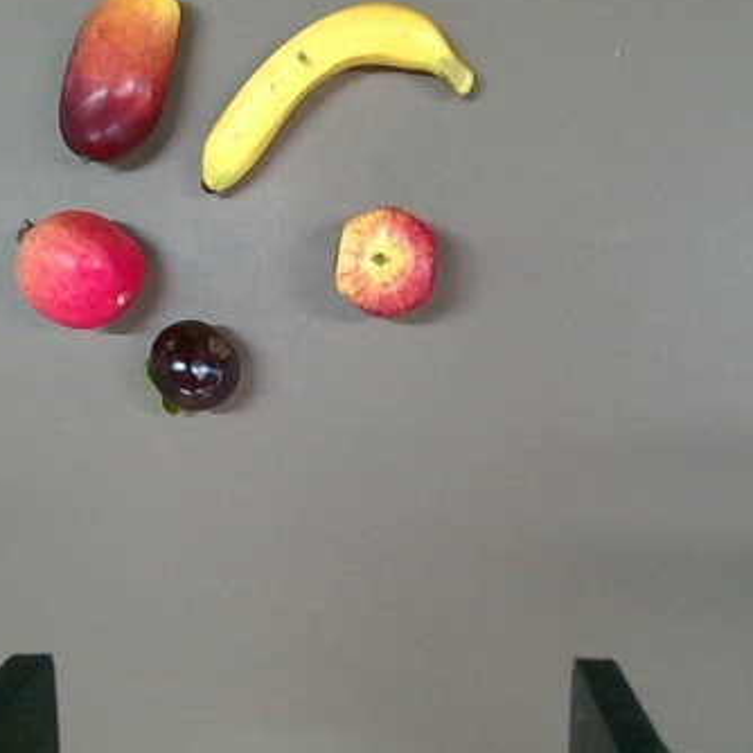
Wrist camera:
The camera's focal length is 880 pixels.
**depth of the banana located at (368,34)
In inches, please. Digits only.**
22.1

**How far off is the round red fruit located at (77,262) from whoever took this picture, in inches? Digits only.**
21.9

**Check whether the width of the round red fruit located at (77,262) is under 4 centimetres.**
No

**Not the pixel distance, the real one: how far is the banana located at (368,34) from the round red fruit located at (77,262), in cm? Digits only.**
23.7

